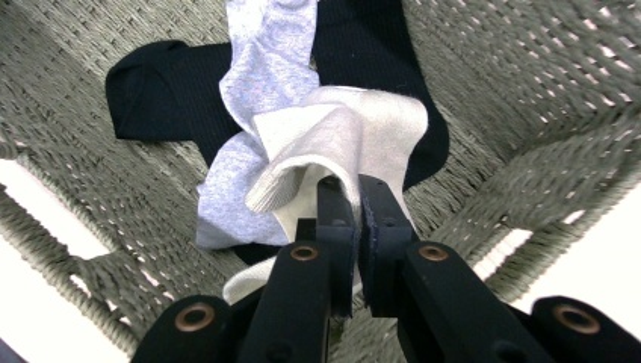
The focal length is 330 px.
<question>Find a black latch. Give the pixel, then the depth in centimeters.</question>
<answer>I can't find the black latch in this picture.</answer>
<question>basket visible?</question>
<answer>Yes</answer>
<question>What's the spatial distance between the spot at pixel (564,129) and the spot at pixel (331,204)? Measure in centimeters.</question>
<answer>19.0 cm</answer>
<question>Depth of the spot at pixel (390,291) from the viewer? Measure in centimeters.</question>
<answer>8.3 cm</answer>
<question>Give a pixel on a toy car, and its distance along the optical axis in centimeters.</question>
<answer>I don't see the toy car anywhere in the frame.</answer>
